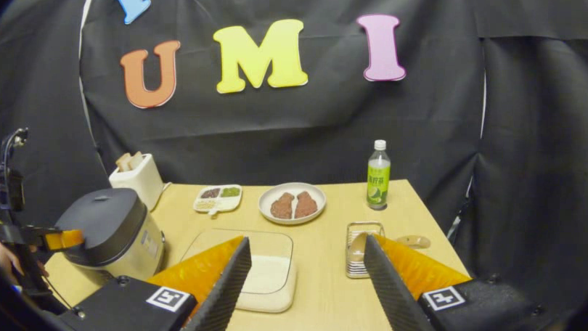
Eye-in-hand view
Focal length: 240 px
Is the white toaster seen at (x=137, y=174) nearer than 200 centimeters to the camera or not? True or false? true
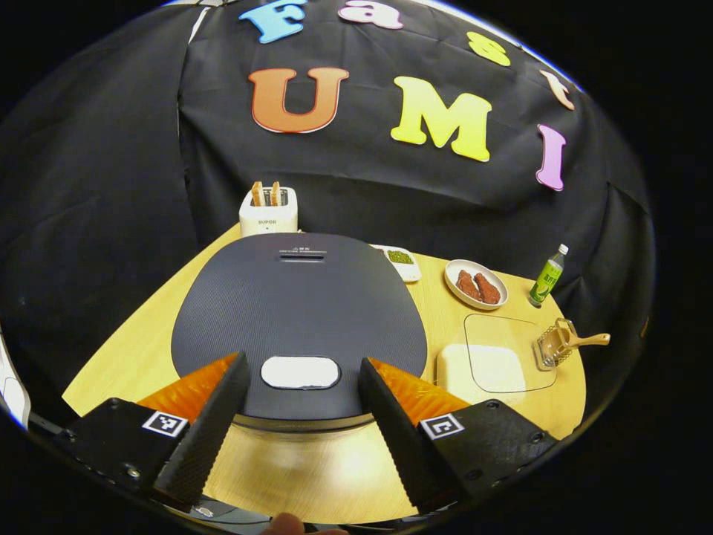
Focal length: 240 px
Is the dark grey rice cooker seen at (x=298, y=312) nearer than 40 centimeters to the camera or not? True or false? true
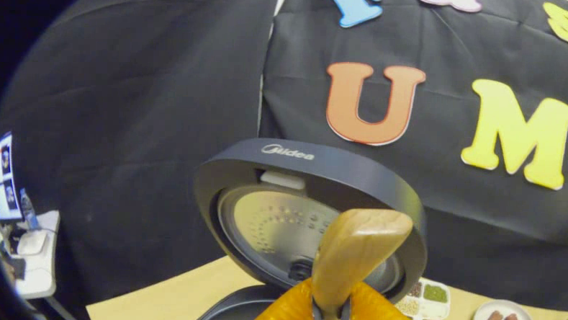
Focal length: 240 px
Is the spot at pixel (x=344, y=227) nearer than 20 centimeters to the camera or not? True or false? true
